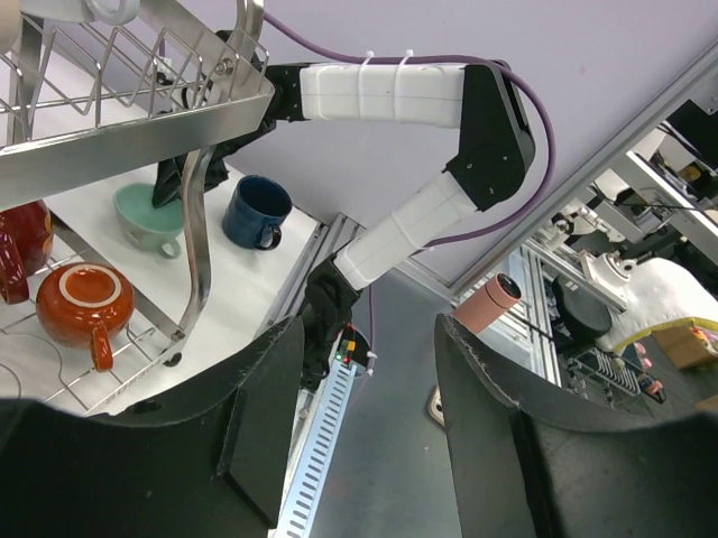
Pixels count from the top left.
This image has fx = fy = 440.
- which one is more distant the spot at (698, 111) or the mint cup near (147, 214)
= spot at (698, 111)
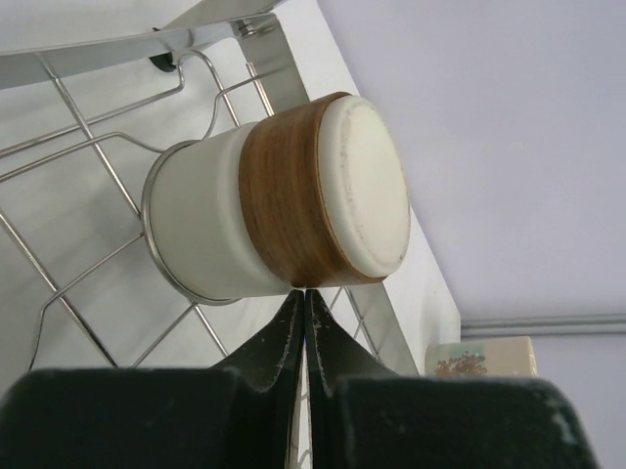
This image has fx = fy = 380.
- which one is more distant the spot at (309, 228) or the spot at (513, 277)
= spot at (513, 277)
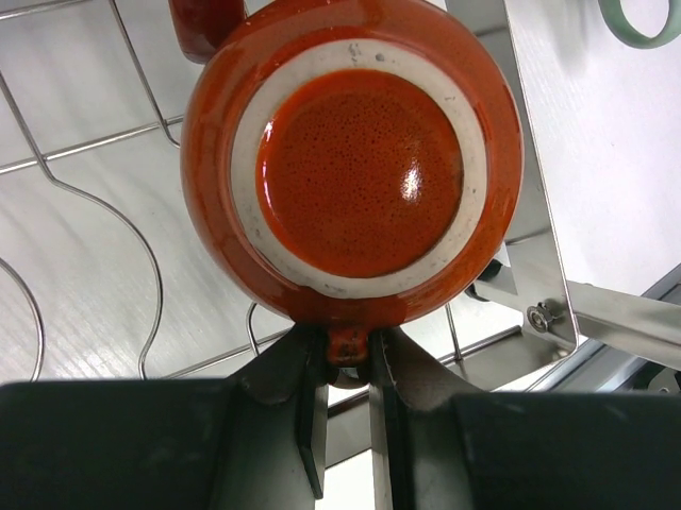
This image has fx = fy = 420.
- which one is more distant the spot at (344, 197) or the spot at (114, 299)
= spot at (114, 299)
